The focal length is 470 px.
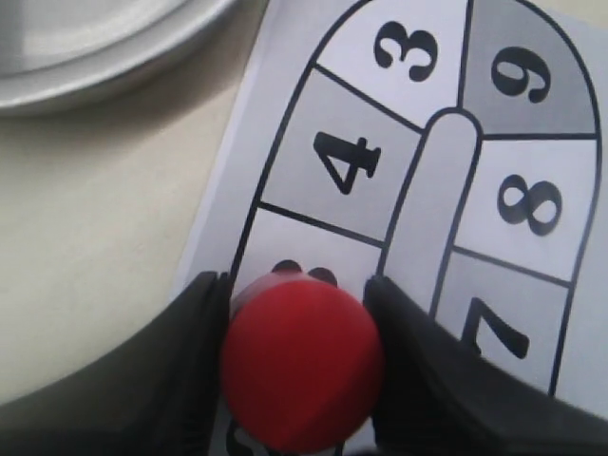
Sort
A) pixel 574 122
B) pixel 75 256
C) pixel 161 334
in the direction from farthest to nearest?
pixel 574 122 > pixel 75 256 > pixel 161 334

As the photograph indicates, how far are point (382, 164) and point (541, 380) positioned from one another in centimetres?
8.7

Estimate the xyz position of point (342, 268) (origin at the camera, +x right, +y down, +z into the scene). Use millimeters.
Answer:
(13, 20, 150)

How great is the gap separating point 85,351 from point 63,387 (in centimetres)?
8.2

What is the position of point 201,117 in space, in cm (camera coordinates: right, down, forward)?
(-3.2, -2.9, 15.0)

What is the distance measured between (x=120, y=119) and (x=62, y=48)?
0.088 feet

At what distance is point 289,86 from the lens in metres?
0.153

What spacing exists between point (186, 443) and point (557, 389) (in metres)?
0.128

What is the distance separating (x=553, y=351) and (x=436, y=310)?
0.042 meters

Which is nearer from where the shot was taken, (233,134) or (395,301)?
(395,301)

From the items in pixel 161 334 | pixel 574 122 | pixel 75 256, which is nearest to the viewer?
pixel 161 334

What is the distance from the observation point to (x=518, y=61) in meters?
0.164

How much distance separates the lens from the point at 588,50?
0.551 ft

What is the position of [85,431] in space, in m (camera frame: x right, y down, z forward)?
(-0.023, 0.024, 0.051)

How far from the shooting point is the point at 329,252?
5.90 inches

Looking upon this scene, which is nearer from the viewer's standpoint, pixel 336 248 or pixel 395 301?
pixel 395 301

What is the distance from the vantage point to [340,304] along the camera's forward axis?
10.0cm

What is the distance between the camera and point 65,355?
138 millimetres

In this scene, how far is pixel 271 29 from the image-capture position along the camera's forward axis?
0.507ft

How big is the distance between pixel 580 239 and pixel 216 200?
0.123m

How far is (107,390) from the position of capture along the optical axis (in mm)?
64

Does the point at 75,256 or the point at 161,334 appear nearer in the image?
the point at 161,334

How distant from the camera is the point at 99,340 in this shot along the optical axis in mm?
140
